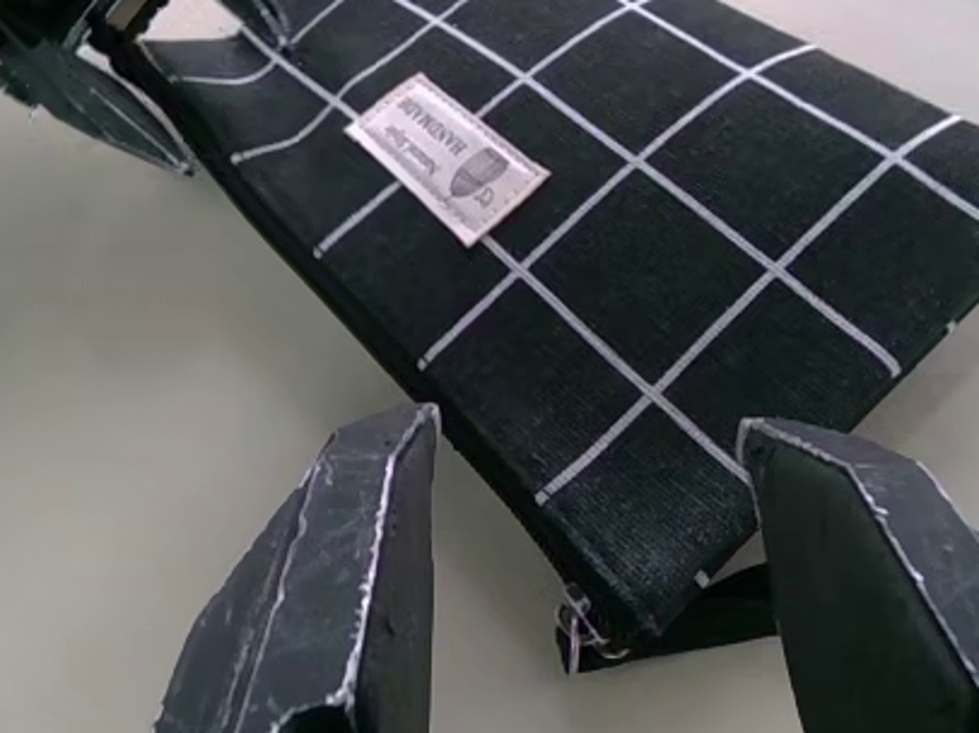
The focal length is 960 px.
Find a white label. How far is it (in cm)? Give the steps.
Position in the image: (447, 155)
Opposite edges: (413, 188), (479, 118)
Apparent span = sqrt((479 - 413)^2 + (188 - 118)^2) = 96 px
True span: about 2.5 cm
Distance from the camera = focal length * true span / apparent span = 960 * 2.5 / 96 = 25.0 cm
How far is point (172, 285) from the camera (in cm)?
26.6
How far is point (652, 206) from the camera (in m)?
0.22
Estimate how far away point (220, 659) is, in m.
0.06
